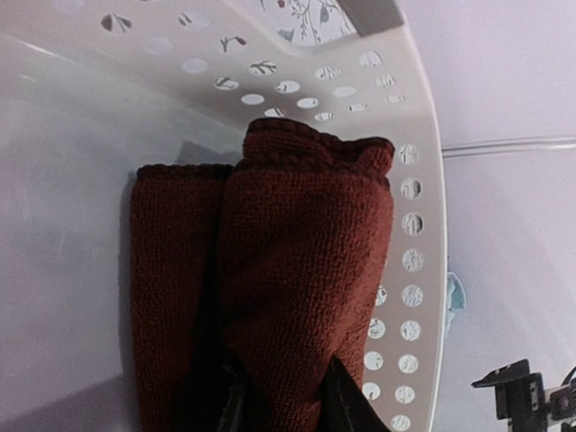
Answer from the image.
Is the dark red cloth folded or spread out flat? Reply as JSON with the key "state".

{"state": "folded"}

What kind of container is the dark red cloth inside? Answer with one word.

Basket

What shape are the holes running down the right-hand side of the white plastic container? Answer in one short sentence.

The holes are round.

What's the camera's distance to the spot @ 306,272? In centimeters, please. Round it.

7 centimeters

